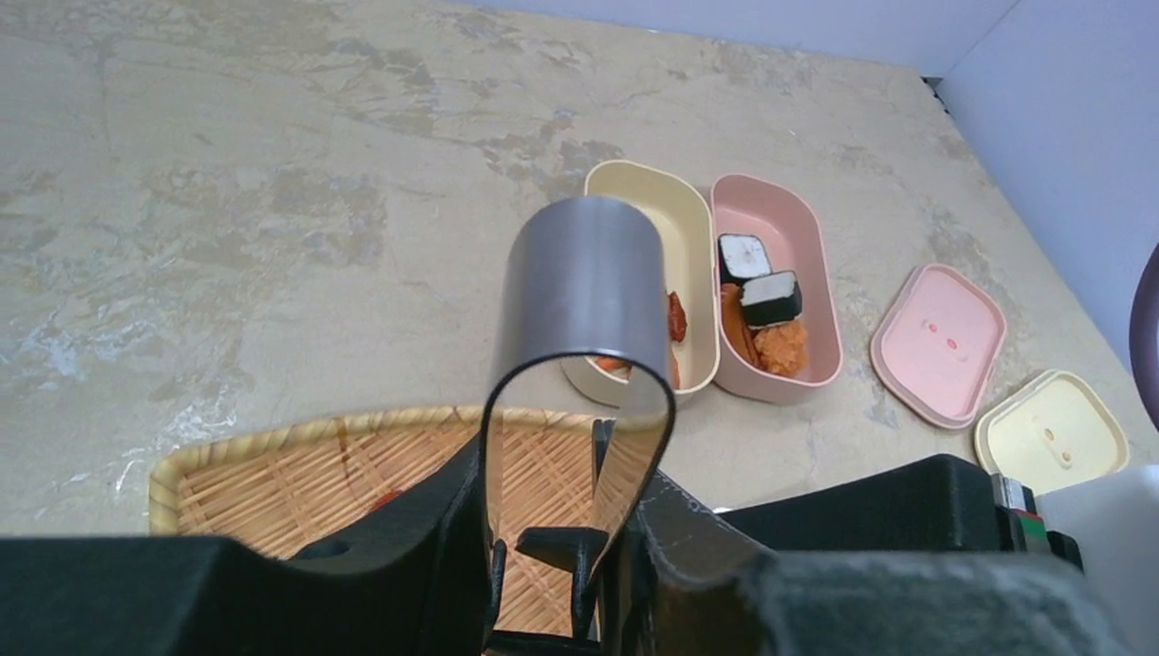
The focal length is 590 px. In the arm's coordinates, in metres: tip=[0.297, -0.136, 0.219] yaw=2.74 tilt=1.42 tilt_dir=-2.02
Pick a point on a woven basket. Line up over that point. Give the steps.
Woven basket: pixel (315, 479)
Where the gripper would land: (457, 577)
Error right in the image ≈ -0.078 m
Error up in the image ≈ 0.038 m
Image right, in the arm's axes = (cos(yaw), sin(yaw)) = (cos(2.74), sin(2.74)) = (-0.920, 0.391)
Image up, in the arm's axes = (-sin(yaw), cos(yaw)) = (-0.391, -0.920)
Move = error right × image right + error up × image up = -0.078 × (-0.920, 0.391) + 0.038 × (-0.391, -0.920) = (0.057, -0.065) m
Goal = tip + move = (0.297, -0.136) + (0.057, -0.065) = (0.354, -0.201) m
Distance to move = √(0.057² + (-0.065)²) = 0.086 m
Lined up already (within 0.02 m)? 0.086 ≥ 0.02, so no
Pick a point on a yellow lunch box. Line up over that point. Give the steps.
Yellow lunch box: pixel (690, 246)
Where the gripper would land: (457, 577)
Error right in the image ≈ 0.149 m
Error up in the image ≈ 0.248 m
Image right, in the arm's axes = (cos(yaw), sin(yaw)) = (cos(2.74), sin(2.74)) = (-0.920, 0.391)
Image up, in the arm's axes = (-sin(yaw), cos(yaw)) = (-0.391, -0.920)
Move = error right × image right + error up × image up = 0.149 × (-0.920, 0.391) + 0.248 × (-0.391, -0.920) = (-0.234, -0.170) m
Goal = tip + move = (0.297, -0.136) + (-0.234, -0.170) = (0.063, -0.306) m
Distance to move = √((-0.234)² + (-0.170)²) = 0.289 m
Lined up already (within 0.02 m)? 0.289 ≥ 0.02, so no
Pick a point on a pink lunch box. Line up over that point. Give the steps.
Pink lunch box: pixel (819, 274)
Where the gripper would land: (457, 577)
Error right in the image ≈ 0.253 m
Error up in the image ≈ 0.233 m
Image right, in the arm's axes = (cos(yaw), sin(yaw)) = (cos(2.74), sin(2.74)) = (-0.920, 0.391)
Image up, in the arm's axes = (-sin(yaw), cos(yaw)) = (-0.391, -0.920)
Move = error right × image right + error up × image up = 0.253 × (-0.920, 0.391) + 0.233 × (-0.391, -0.920) = (-0.324, -0.115) m
Goal = tip + move = (0.297, -0.136) + (-0.324, -0.115) = (-0.027, -0.251) m
Distance to move = √((-0.324)² + (-0.115)²) = 0.344 m
Lined up already (within 0.02 m)? 0.344 ≥ 0.02, so no
